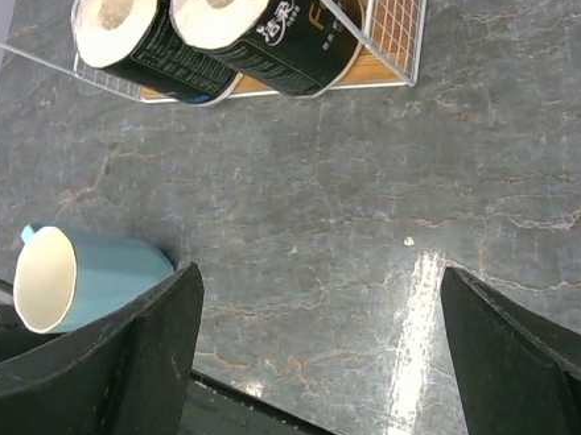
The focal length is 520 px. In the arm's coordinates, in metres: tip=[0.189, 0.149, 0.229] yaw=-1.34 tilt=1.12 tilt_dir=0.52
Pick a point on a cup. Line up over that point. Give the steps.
Cup: pixel (75, 277)
Spot straight below the gripper: (499, 287)
Offset right in the image ≈ -0.277 m
Offset up in the image ≈ 0.012 m
Image right, in the arm's axes = (cos(yaw), sin(yaw)) = (cos(-1.34), sin(-1.34)) = (0.229, -0.973)
Image up, in the arm's axes = (-sin(yaw), cos(yaw)) = (0.973, 0.229)
Move = offset right × image right + offset up × image up = -0.277 × (0.229, -0.973) + 0.012 × (0.973, 0.229) = (-0.052, 0.272) m
New position = tip + move = (0.189, 0.149) + (-0.052, 0.272) = (0.137, 0.421) m
Distance to move = √((-0.052)² + 0.272²) = 0.277 m
Lined up before moving (within 0.02 m)? 0.277 ≥ 0.02, so no
